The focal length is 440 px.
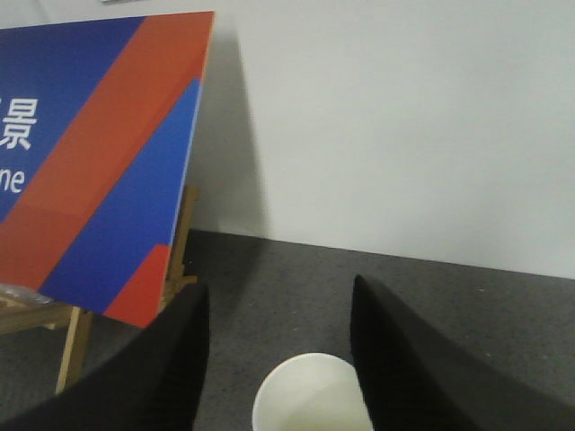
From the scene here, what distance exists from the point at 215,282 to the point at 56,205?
0.788 feet

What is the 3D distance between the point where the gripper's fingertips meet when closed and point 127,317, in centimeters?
28.1

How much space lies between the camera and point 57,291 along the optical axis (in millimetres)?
415

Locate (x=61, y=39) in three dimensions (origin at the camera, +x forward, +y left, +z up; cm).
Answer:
(47.3, 22.9, 16.6)

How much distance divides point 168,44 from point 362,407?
352 millimetres

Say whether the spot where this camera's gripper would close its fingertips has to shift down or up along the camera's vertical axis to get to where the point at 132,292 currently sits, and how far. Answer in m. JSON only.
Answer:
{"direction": "down", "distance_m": 0.047}

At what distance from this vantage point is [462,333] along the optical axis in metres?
0.48

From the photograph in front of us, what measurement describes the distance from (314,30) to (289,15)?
0.095 ft

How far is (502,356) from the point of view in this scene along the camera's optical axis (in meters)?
0.45

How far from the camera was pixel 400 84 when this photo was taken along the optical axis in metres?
0.43

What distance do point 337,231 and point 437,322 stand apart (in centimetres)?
16.7

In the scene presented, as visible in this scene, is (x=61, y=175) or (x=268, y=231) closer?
(x=61, y=175)

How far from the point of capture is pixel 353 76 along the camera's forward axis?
44.2cm

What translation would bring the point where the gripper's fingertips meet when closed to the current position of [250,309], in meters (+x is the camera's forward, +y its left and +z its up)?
(0.432, 0.035, -0.111)

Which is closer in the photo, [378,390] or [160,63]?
[378,390]

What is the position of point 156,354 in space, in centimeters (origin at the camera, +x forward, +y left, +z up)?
(8.0, 2.2, -2.9)

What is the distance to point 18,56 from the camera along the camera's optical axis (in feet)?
1.62

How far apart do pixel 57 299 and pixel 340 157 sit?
0.33m

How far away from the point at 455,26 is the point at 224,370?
409mm

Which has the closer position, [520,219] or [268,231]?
[520,219]

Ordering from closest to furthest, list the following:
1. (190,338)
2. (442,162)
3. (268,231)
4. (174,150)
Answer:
1. (190,338)
2. (174,150)
3. (442,162)
4. (268,231)

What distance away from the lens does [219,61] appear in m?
0.50

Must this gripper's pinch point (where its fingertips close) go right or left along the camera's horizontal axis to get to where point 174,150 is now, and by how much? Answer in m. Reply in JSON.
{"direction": "left", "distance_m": 0.088}

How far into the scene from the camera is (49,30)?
19.13 inches

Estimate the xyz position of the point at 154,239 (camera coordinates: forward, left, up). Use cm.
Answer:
(36.7, 10.1, -3.6)

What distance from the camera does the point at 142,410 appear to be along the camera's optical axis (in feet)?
0.21

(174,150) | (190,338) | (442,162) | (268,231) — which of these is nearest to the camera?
(190,338)
